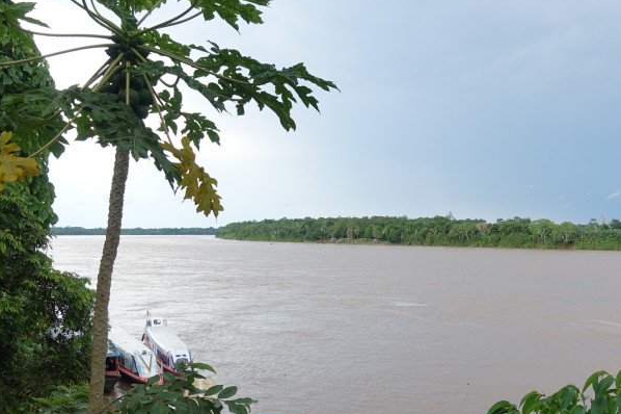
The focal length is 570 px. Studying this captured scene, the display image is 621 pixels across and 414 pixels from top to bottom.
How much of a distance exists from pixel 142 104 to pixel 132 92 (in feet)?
0.15

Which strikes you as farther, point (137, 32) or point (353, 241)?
point (353, 241)

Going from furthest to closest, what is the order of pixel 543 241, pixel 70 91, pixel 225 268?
pixel 543 241
pixel 225 268
pixel 70 91

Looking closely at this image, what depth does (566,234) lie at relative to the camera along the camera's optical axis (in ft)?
171

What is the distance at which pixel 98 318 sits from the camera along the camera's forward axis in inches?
57.8

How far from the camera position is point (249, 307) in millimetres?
26042

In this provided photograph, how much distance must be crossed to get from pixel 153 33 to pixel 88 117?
0.37 m

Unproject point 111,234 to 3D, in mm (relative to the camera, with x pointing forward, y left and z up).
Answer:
(1511, 494, -75)

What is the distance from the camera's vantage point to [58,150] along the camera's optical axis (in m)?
1.49

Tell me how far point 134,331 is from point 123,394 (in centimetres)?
2266

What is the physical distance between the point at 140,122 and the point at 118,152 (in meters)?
0.10

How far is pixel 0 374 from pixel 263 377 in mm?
9370

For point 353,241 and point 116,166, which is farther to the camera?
point 353,241

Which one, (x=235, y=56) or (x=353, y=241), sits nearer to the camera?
(x=235, y=56)

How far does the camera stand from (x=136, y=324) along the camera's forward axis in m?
24.0

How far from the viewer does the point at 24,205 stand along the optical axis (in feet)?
22.5

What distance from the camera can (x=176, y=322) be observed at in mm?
23253

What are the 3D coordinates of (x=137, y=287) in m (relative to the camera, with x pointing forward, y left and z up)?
(35.12, 10.15, -4.90)

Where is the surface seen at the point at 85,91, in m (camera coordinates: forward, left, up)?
(1.41, 0.50, 0.26)

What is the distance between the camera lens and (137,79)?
157 cm

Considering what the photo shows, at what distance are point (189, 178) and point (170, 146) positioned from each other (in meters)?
0.11

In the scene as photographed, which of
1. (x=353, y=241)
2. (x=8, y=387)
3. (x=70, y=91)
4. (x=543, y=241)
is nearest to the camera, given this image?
(x=70, y=91)

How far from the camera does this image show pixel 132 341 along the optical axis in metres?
18.1
